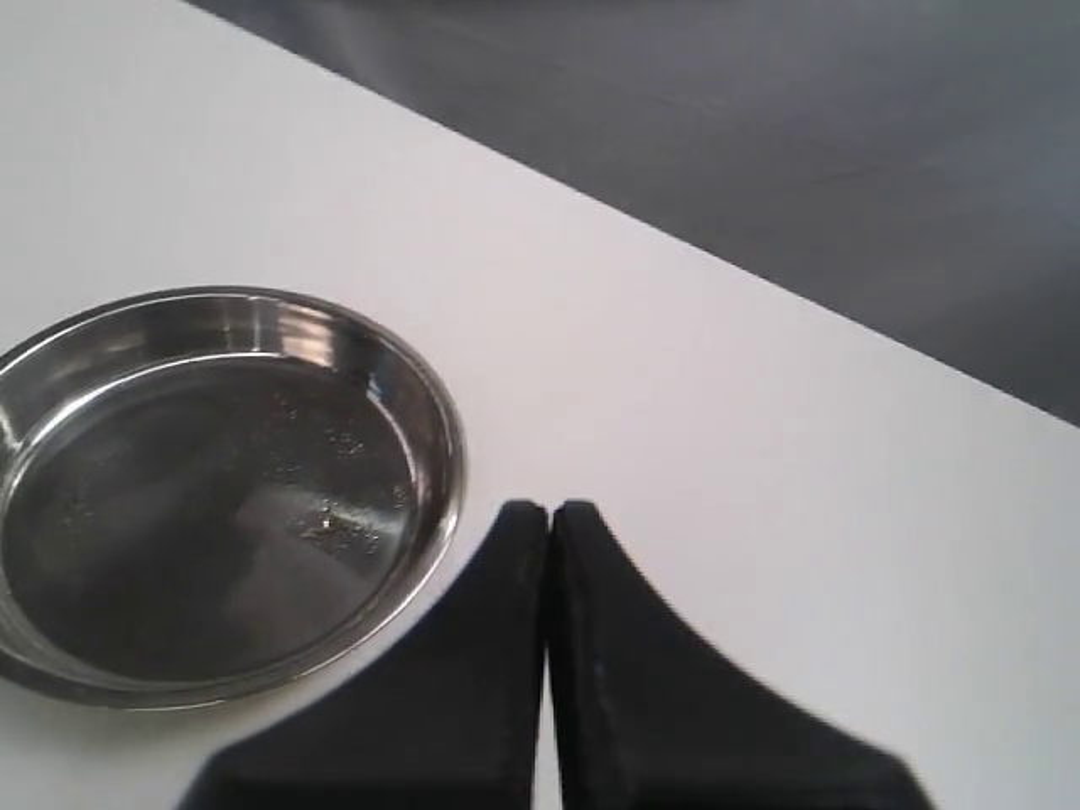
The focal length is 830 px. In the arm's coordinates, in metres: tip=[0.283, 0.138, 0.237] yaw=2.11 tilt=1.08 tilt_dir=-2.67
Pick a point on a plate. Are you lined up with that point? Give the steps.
Plate: pixel (203, 490)
Going straight down, the gripper lands: below the image
Error right in the image ≈ -0.128 m
Error up in the image ≈ 0.171 m
Image right, in the arm's axes = (cos(yaw), sin(yaw)) = (cos(2.11), sin(2.11)) = (-0.513, 0.858)
Image up, in the arm's axes = (-sin(yaw), cos(yaw)) = (-0.858, -0.513)
Move = error right * image right + error up * image up = -0.128 * (-0.513, 0.858) + 0.171 * (-0.858, -0.513) = (-0.081, -0.198) m
Goal = tip + move = (0.283, 0.138) + (-0.081, -0.198) = (0.202, -0.060) m
Length of the move = sqrt((-0.081)^2 + (-0.198)^2) = 0.214 m
Lined up (within 0.02 m)? 0.214 >= 0.02, so no
